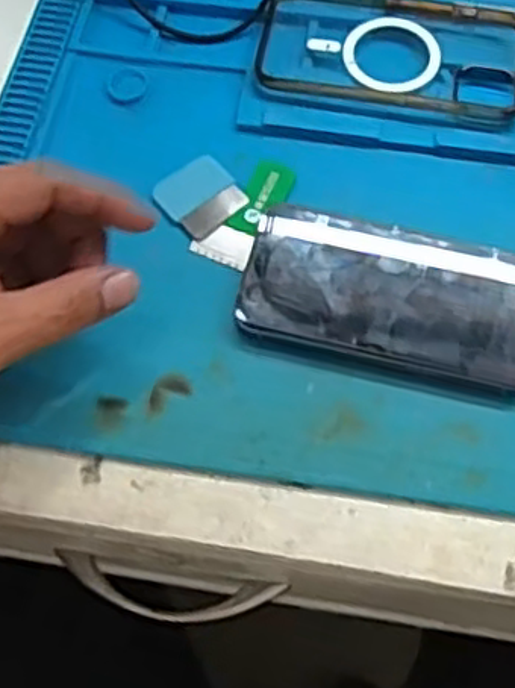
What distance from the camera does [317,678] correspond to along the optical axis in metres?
1.056

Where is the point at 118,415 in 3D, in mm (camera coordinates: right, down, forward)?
(-65, 32, 435)

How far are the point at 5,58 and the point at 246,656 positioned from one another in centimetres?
75.8

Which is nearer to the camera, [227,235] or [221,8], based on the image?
[227,235]

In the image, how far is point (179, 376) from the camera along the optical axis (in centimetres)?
43.8

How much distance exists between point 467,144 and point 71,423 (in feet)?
0.817

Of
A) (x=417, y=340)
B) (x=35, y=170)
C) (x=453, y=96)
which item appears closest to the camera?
(x=35, y=170)

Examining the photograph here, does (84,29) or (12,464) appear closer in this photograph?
(12,464)

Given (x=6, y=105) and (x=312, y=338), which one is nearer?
(x=312, y=338)

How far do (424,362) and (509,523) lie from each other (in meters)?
0.078

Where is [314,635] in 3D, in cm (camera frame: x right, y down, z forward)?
(6.5, 31.7, 106.4)

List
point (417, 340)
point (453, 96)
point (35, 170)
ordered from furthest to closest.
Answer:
1. point (453, 96)
2. point (417, 340)
3. point (35, 170)

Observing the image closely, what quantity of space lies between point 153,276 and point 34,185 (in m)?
0.107

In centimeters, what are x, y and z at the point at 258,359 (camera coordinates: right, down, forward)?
(0.0, 0.6, 43.9)

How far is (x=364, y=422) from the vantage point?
427 mm

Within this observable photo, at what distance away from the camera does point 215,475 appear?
0.426 metres

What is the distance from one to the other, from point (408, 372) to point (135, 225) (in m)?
0.145

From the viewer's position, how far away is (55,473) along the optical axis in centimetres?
42.7

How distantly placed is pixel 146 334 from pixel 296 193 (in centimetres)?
10.8

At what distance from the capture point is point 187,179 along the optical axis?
18.79 inches

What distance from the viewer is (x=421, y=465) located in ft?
1.376

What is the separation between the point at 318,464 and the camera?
421 millimetres

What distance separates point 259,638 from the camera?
1.067m
